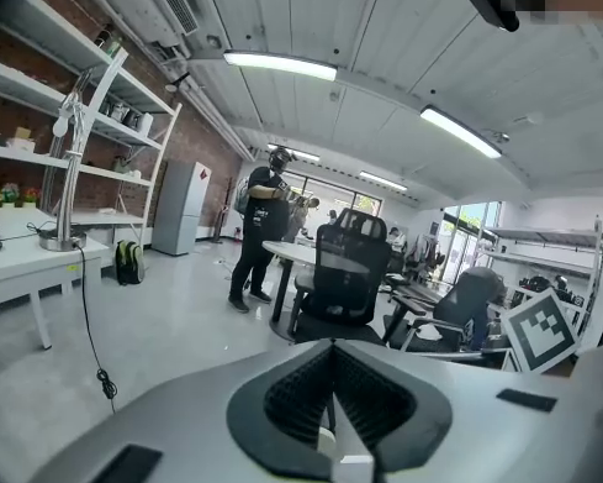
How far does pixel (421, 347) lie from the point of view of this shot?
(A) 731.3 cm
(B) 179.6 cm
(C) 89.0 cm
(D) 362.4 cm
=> (C) 89.0 cm
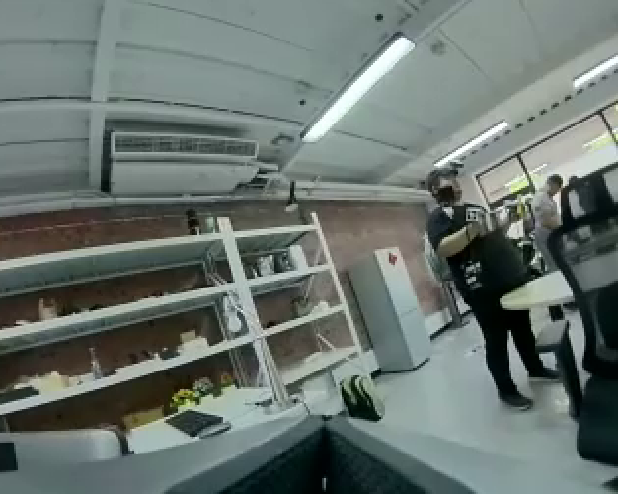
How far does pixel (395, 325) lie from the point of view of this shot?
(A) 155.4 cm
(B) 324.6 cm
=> (B) 324.6 cm
